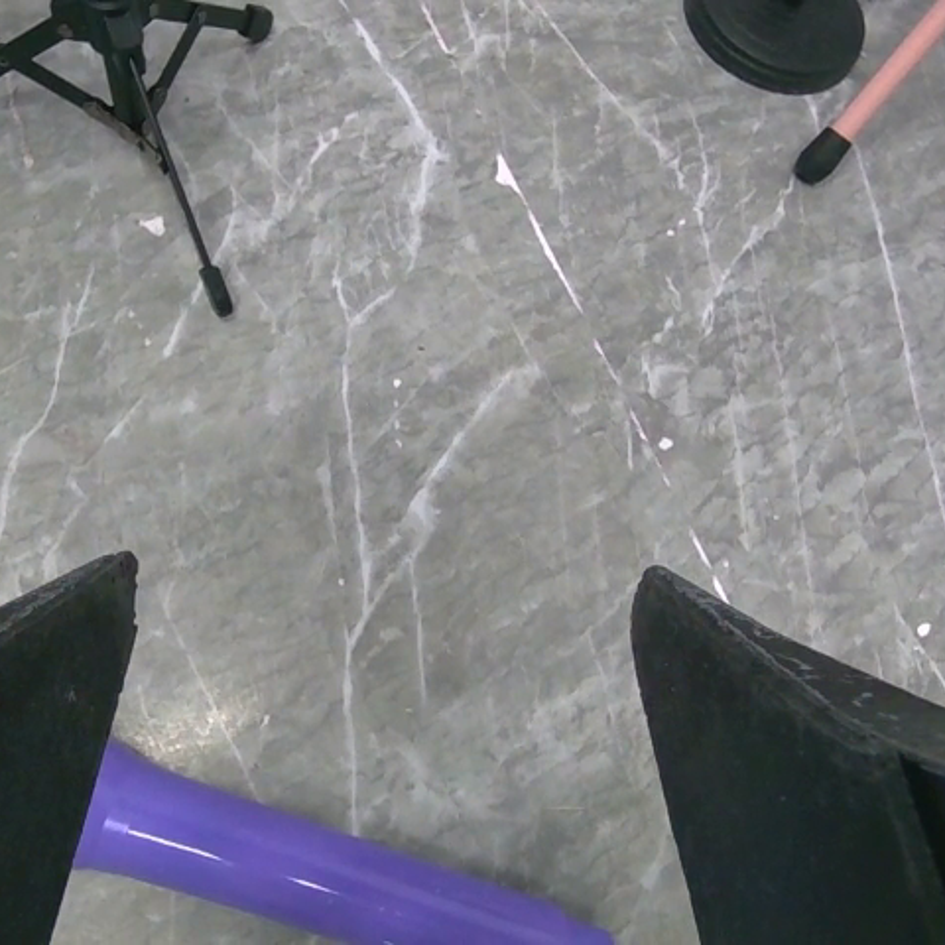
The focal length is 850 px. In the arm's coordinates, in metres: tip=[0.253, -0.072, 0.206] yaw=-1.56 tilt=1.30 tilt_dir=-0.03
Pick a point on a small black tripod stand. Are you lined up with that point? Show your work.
Small black tripod stand: at (132, 113)
Going straight down, the gripper lands at: (324, 721)
Error right in the picture ≈ -0.102 m
Error up in the picture ≈ 0.258 m
Picture right, in the arm's axes = (cos(yaw), sin(yaw)) = (cos(-1.56), sin(-1.56)) = (0.011, -1.000)
Picture up, in the arm's axes = (-sin(yaw), cos(yaw)) = (1.000, 0.011)
Move = error right × picture right + error up × picture up = -0.102 × (0.011, -1.000) + 0.258 × (1.000, 0.011) = (0.257, 0.105) m
Goal = tip + move = (0.253, -0.072) + (0.257, 0.105) = (0.510, 0.033) m
Length of the move = √(0.257² + 0.105²) = 0.278 m
Lined up (within 0.02 m)? 0.278 ≥ 0.02, so no
